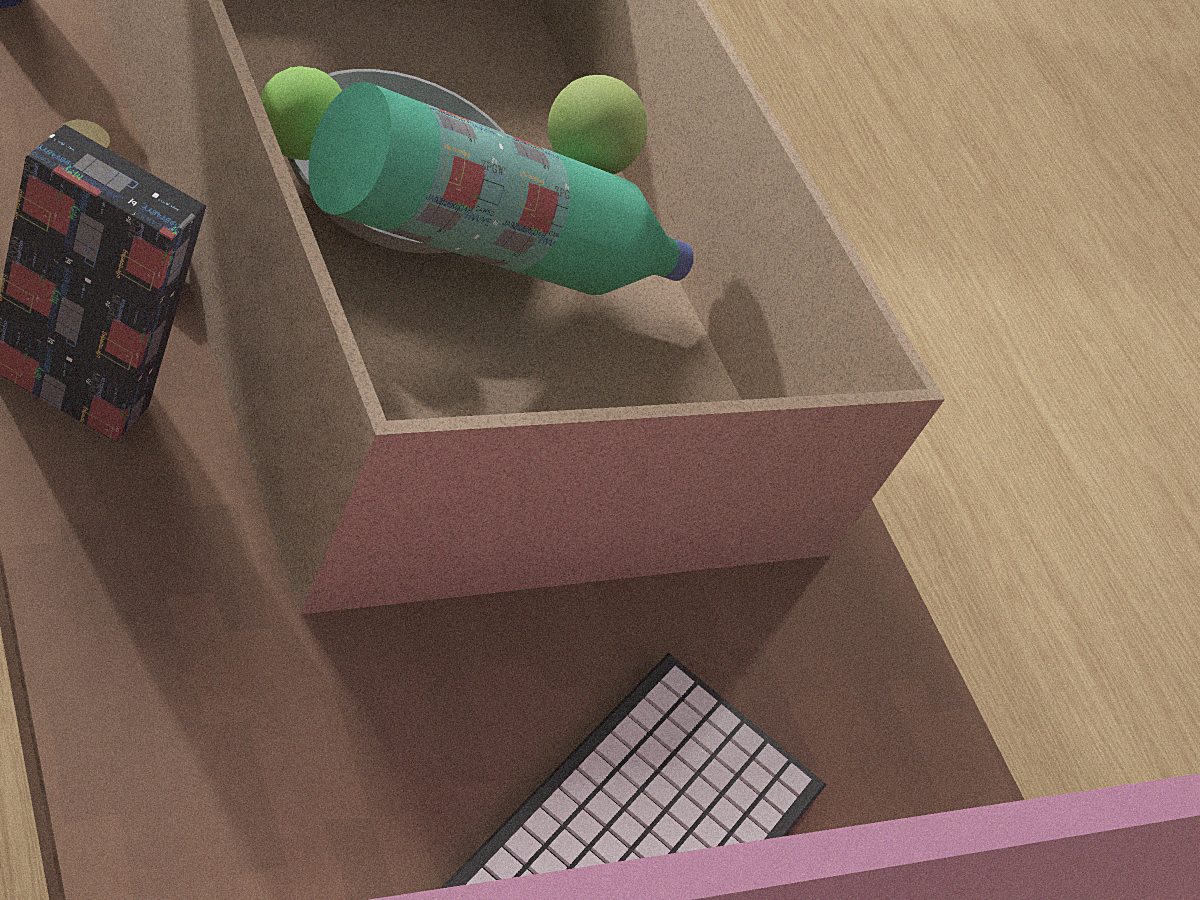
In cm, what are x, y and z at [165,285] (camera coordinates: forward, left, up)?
(109.4, 25.2, 9.5)

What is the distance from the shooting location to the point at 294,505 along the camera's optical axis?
3.749 feet

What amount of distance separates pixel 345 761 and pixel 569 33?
0.750 meters

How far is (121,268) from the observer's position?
1085 millimetres

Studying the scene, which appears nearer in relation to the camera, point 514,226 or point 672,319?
point 514,226

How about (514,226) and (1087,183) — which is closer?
(514,226)

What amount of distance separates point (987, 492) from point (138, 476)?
1.582 meters

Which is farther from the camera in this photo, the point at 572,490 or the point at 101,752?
the point at 572,490

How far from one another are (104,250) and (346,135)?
20.7 centimetres

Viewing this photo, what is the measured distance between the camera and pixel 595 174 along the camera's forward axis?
1.328 meters

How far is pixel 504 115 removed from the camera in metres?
1.536

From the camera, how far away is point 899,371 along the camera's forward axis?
125.1 cm

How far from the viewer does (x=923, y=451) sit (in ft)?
8.327

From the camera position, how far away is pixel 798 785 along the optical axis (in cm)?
117.6

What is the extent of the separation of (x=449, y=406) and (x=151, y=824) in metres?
0.389

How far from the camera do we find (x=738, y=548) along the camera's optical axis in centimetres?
128.5

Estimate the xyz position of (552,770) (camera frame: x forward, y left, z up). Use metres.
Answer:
(1.138, 0.029, -0.193)
